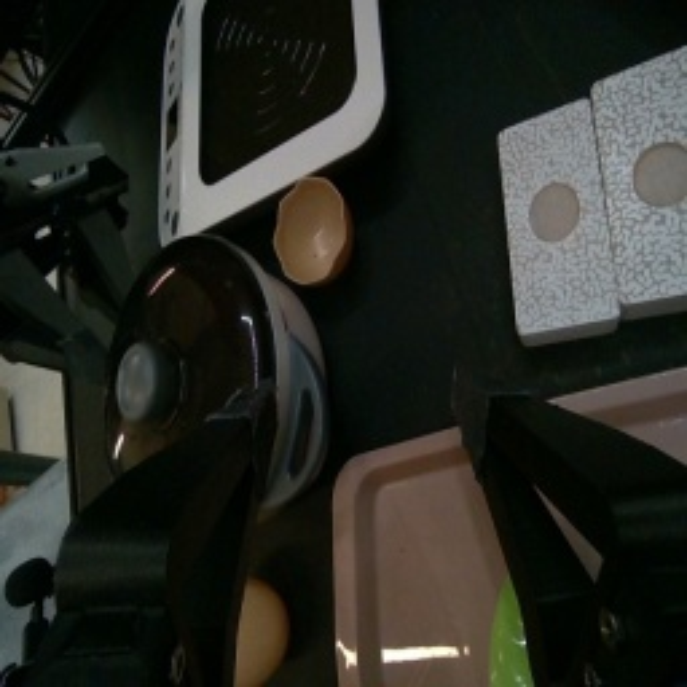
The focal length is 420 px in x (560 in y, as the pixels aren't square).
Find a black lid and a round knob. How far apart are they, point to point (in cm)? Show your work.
Black lid: pixel (194, 331), depth ≈ 18.6 cm
Round knob: pixel (148, 377), depth ≈ 17.8 cm
Gap across the image ≈ 2.2 cm
Depth gap = 18.6 - 17.8 = 0.8 cm
Distance = √(gap across the image² + depth gap²) = √(2.2² + 0.8²) = 2.3 cm
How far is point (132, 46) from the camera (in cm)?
38.8
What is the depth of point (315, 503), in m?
0.226
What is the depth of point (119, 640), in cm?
6.7
